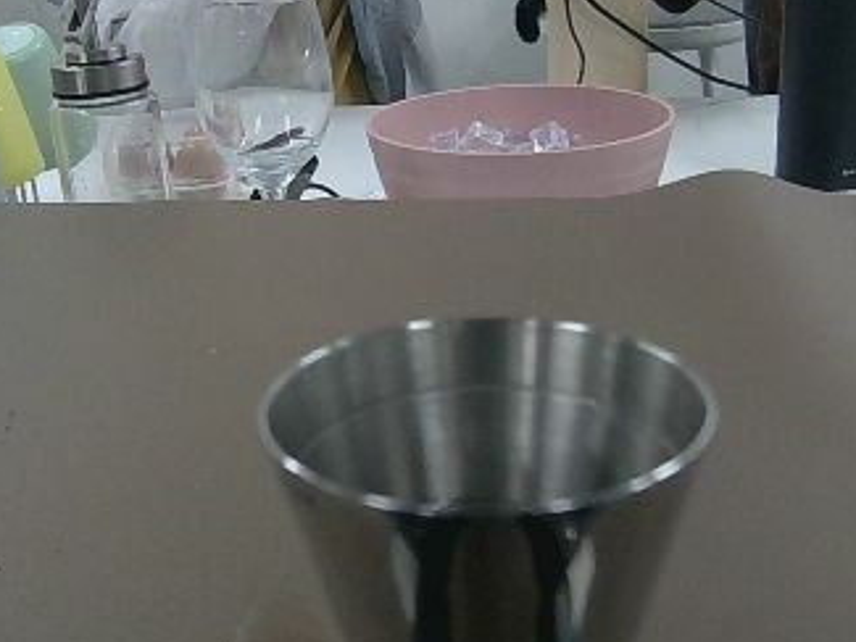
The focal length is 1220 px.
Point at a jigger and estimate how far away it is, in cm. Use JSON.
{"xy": [485, 472], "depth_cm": 15.2}
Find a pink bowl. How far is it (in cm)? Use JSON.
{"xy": [620, 169], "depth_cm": 71.0}
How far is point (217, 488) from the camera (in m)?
0.34
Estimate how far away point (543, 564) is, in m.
0.11
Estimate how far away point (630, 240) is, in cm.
52.4
